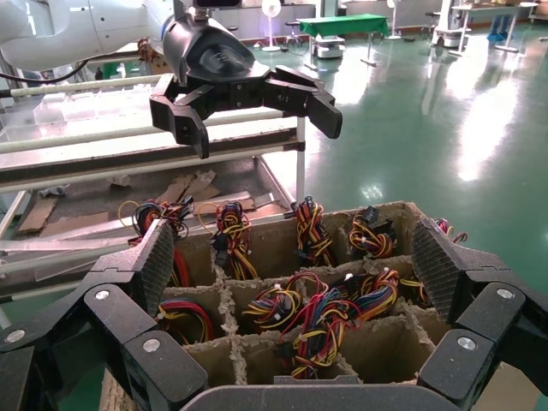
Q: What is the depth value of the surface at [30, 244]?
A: 1255 millimeters
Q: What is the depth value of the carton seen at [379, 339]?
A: 404 millimeters
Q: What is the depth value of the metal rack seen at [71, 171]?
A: 1031 millimeters
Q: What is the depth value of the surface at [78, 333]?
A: 90 millimeters
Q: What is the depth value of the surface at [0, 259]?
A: 1176 millimeters
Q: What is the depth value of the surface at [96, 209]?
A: 1508 millimeters
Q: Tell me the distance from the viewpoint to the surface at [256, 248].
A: 508 millimeters
